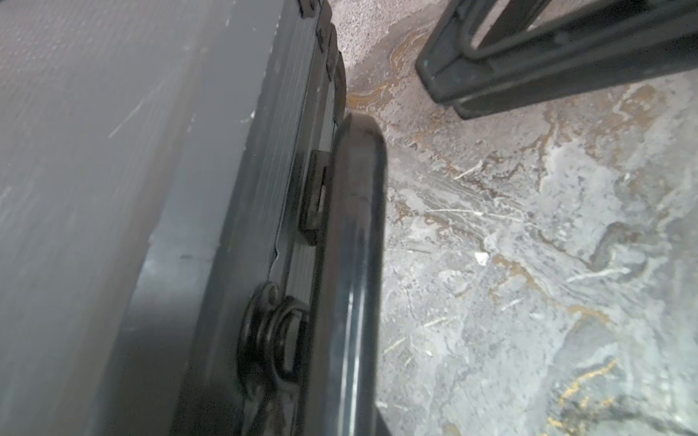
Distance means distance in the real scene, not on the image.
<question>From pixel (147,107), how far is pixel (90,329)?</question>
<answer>about 0.059 metres</answer>
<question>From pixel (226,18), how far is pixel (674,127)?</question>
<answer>about 0.204 metres</answer>
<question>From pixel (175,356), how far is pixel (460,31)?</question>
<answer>about 0.103 metres</answer>
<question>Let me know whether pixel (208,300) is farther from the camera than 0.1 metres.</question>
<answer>no</answer>
